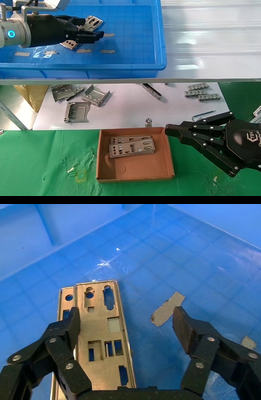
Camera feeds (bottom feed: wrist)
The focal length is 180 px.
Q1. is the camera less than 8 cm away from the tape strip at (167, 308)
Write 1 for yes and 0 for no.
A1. 0

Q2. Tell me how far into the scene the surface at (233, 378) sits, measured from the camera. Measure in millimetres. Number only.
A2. 109

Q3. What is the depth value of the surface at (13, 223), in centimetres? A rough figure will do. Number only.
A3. 18

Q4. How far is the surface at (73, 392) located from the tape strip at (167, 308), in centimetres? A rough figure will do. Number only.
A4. 14

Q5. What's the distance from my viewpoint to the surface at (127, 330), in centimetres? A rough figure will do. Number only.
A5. 18

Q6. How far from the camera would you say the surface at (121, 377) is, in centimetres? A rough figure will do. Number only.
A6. 15

